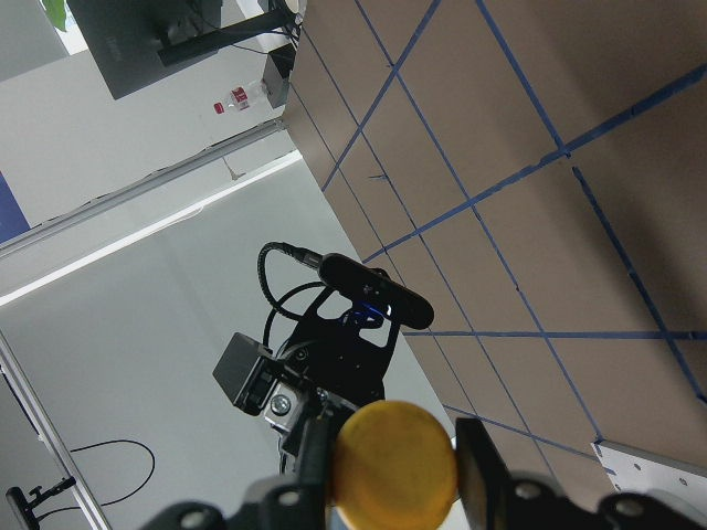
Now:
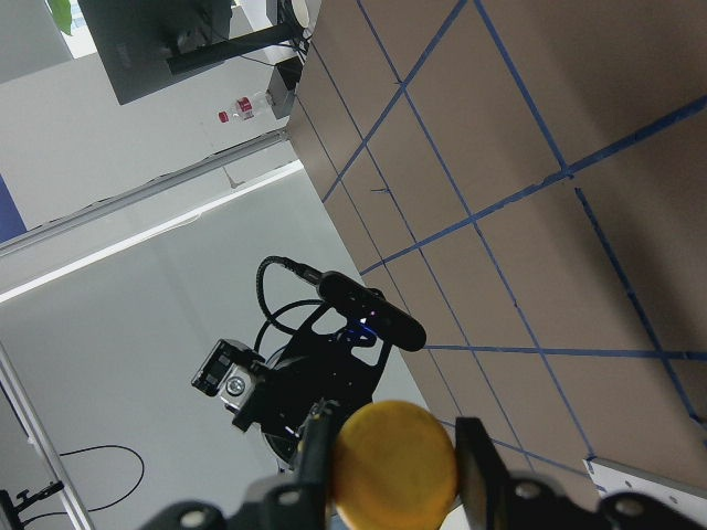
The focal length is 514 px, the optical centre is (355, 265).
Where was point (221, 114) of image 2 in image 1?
[216, 105]
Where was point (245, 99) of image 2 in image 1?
[240, 89]
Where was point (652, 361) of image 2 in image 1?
[657, 342]
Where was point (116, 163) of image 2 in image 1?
[115, 159]
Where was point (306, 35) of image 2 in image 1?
[298, 21]
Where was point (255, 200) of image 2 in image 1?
[256, 191]
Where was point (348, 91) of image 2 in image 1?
[341, 76]
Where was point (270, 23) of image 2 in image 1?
[261, 10]
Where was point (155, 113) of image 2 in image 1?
[152, 107]
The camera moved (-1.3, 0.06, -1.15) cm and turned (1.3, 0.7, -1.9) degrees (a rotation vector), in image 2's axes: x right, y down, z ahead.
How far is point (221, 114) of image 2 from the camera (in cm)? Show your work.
Same point in image 1: (216, 105)
Lens distortion: small
Corrected for the turn = (216, 105) rotated by (-1.3, -0.7, 1.9) degrees = (215, 113)
Disparity in x = 215 - 221 = -6 px, too small to triangulate
Estimated depth ≈ 148.6 cm
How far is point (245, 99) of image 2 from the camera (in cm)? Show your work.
Same point in image 1: (240, 89)
Lens distortion: small
Corrected for the turn = (240, 89) rotated by (-1.3, -0.7, 1.9) degrees = (240, 98)
Disparity in x = 240 - 245 = -5 px, too small to triangulate
Estimated depth ≈ 149.0 cm
